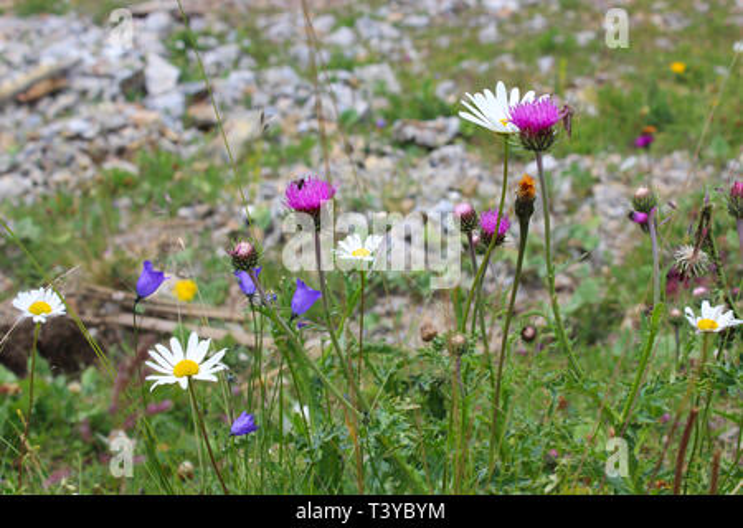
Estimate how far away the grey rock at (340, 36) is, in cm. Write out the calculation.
Edges: (324, 38), (356, 37)
Real size ≈ 5.4 cm
Size in pixels = √((356 - 324)² + (38 - 37)²) = 32 px
Focal length ≈ 2170 px
Depth = focal length · real size / size in pixels = 2170 · 5.4 / 32 = 366.2 cm
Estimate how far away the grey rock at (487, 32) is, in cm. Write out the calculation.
Edges: (491, 21), (491, 43)
Real size ≈ 3.7 cm
Size in pixels = 43 - 21 = 22 px
Depth = focal length · real size / size in pixels = 2170 · 3.7 / 22 = 365.0 cm
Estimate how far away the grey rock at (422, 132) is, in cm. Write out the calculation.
Edges: (392, 135), (459, 130)
Real size ≈ 8.5 cm
Size in pixels = √((459 - 392)² + (135 - 130)²) = 67 px
Depth = focal length · real size / size in pixels = 2170 · 8.5 / 67 = 275.3 cm
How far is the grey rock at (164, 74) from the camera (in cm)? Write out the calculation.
Edges: (155, 52), (155, 96)
Real size ≈ 6.5 cm
Size in pixels = 96 - 52 = 44 px
Depth = focal length · real size / size in pixels = 2170 · 6.5 / 44 = 320.6 cm
